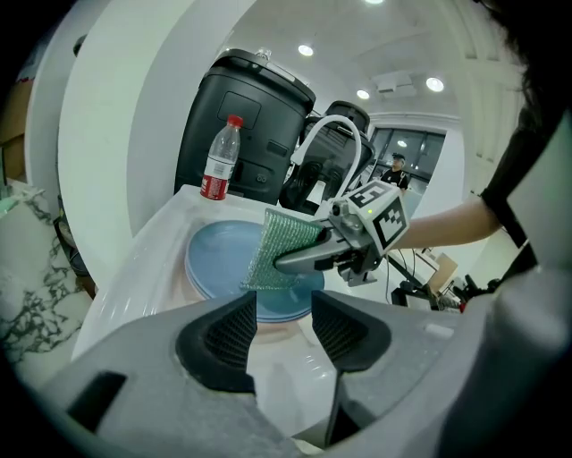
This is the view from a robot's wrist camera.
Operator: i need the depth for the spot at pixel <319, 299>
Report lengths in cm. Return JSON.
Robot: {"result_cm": 10}
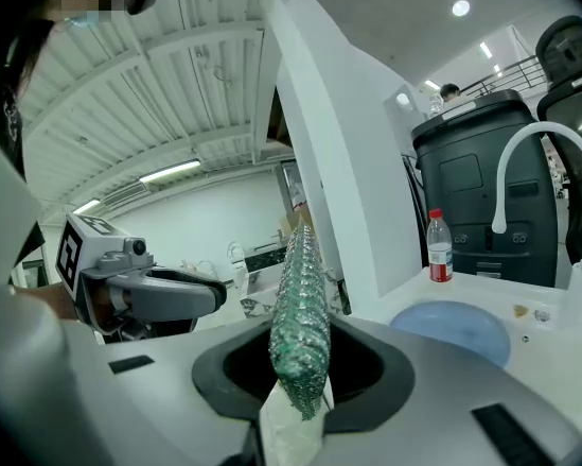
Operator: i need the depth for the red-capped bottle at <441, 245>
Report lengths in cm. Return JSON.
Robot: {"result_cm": 30}
